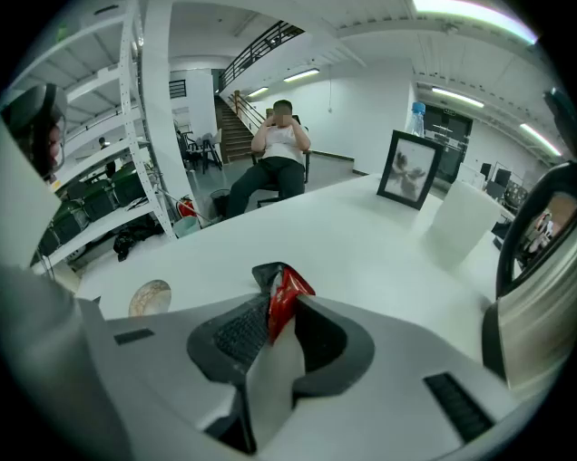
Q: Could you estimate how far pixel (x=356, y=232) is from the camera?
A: about 18.7 cm
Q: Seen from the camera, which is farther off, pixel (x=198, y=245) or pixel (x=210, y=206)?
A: pixel (x=210, y=206)
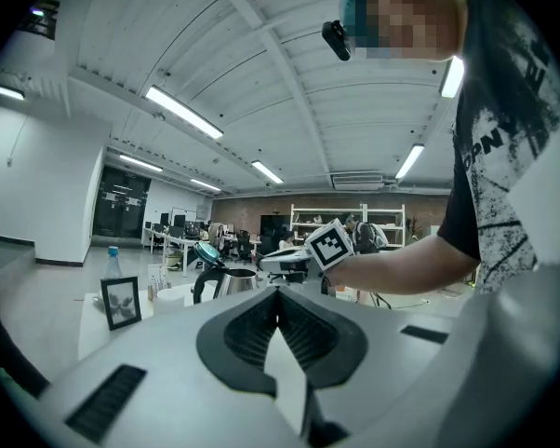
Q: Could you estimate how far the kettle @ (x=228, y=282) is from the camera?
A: about 34.6 cm
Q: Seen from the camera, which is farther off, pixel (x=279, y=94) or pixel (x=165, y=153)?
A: pixel (x=165, y=153)
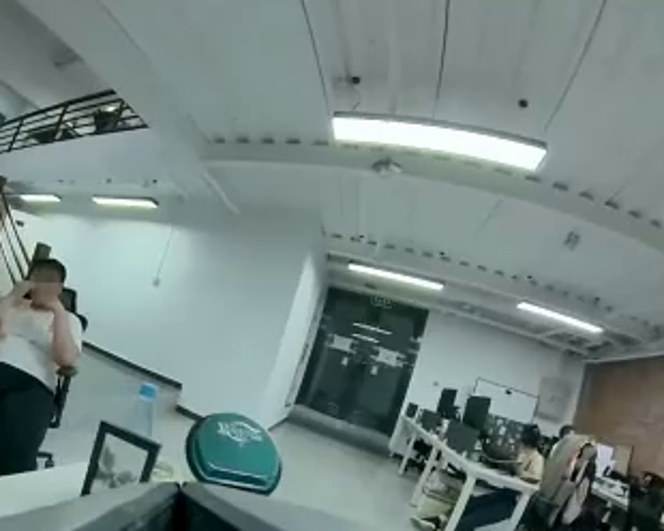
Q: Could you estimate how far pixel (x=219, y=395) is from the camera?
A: about 343.5 cm
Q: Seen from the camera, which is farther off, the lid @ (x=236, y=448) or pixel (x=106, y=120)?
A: pixel (x=106, y=120)
